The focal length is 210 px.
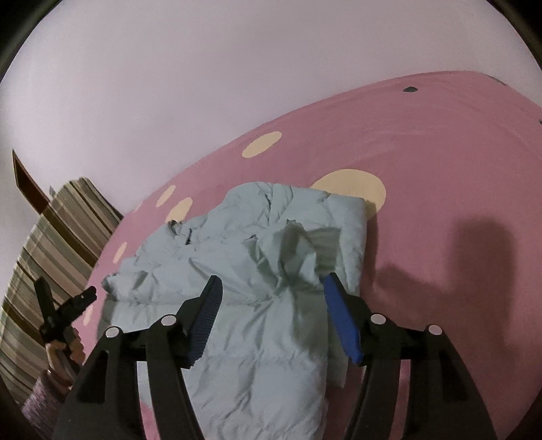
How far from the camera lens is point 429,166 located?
19.0 centimetres

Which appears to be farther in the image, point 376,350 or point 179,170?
point 179,170

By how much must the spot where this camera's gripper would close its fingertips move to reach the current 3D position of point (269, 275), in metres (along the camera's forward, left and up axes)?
(0.035, 0.004, -0.002)

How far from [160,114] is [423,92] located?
774 millimetres

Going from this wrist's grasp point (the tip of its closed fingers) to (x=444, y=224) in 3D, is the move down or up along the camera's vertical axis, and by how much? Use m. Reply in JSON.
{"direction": "up", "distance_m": 0.039}

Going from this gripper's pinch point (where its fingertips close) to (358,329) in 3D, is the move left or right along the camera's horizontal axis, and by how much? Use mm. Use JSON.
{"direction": "right", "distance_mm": 32}

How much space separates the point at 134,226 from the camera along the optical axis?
671 millimetres

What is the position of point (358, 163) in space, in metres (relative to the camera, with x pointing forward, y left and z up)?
(0.256, -0.114, 0.086)

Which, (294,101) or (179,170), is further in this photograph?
(179,170)

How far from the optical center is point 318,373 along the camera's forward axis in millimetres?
114

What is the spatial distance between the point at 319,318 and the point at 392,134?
280 mm

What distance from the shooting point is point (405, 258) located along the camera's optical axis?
0.151 m

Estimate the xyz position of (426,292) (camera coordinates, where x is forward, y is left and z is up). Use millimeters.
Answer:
(124, -119, -51)

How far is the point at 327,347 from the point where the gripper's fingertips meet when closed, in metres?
0.061

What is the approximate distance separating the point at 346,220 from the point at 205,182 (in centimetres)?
40.3

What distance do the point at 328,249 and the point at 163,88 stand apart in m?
0.696

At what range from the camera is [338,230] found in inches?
7.22

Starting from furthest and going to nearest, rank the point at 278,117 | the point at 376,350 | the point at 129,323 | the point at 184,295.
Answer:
1. the point at 278,117
2. the point at 129,323
3. the point at 184,295
4. the point at 376,350

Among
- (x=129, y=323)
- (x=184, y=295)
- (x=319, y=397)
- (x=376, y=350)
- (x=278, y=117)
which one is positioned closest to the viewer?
(x=376, y=350)

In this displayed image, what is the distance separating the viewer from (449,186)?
0.527 feet

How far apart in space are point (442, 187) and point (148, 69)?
79.7 cm

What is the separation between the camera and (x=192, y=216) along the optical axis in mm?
415

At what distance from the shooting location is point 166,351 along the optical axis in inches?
2.12

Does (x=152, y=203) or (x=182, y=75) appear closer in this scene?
(x=182, y=75)

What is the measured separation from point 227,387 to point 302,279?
0.389ft

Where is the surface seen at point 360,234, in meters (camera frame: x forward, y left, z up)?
(0.172, -0.077, -0.006)

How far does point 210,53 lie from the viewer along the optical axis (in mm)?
410
